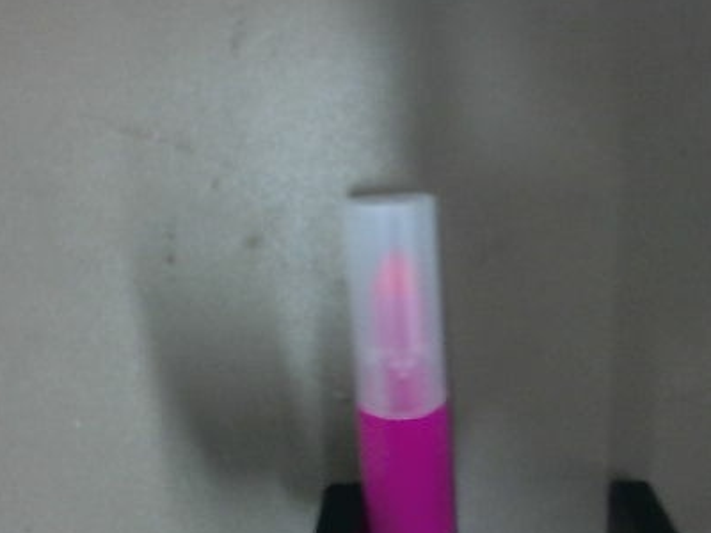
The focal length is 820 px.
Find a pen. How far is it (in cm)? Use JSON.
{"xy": [391, 230], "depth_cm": 13.9}
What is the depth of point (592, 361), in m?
0.14
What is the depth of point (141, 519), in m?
0.15
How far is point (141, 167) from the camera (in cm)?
14.3
